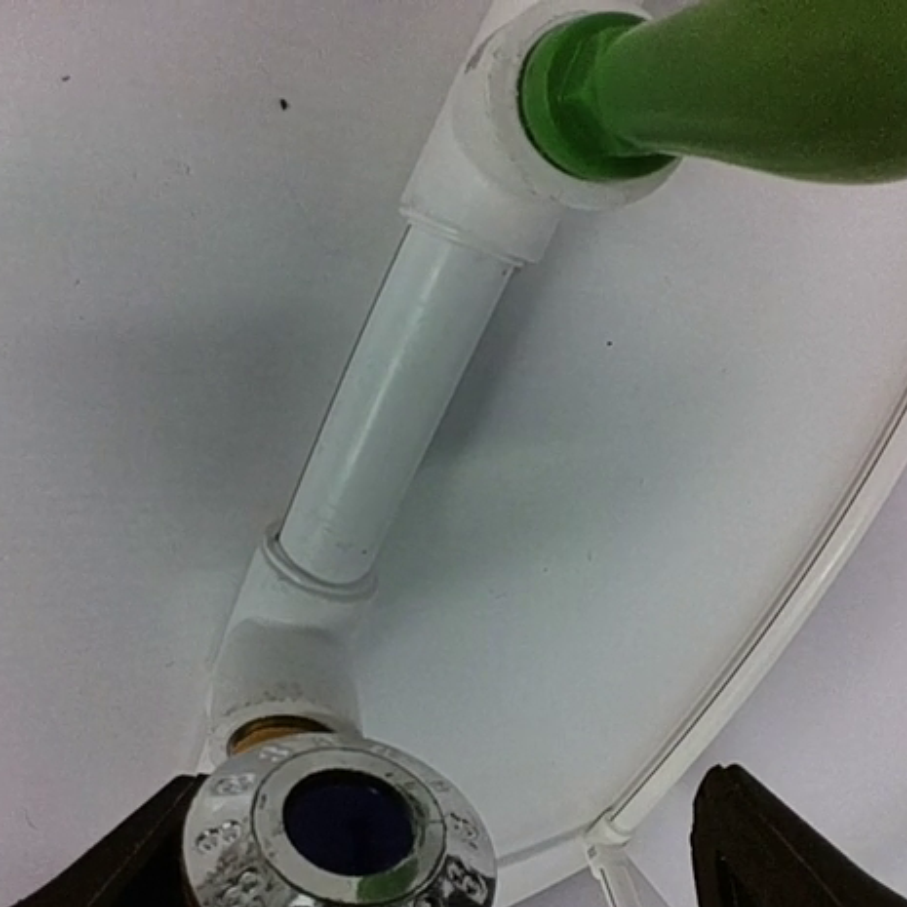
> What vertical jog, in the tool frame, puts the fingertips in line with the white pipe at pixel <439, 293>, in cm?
You'd move 6.0 cm up.
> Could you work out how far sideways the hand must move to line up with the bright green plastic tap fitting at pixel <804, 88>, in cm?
Around 2.8 cm to the right.
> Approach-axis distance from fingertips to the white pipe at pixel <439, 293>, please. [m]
Around 0.076 m to go.
